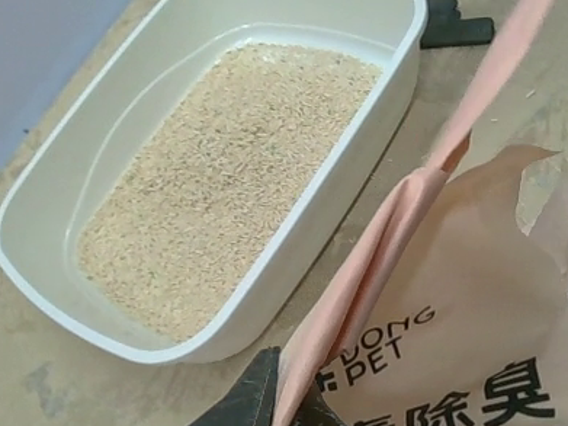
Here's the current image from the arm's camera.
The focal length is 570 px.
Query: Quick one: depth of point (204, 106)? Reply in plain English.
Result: Around 56.9 centimeters.
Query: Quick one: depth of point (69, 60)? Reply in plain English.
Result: Around 74.4 centimeters.
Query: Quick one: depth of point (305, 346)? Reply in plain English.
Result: Around 11.1 centimeters.
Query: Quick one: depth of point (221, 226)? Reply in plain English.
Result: Around 48.1 centimeters.
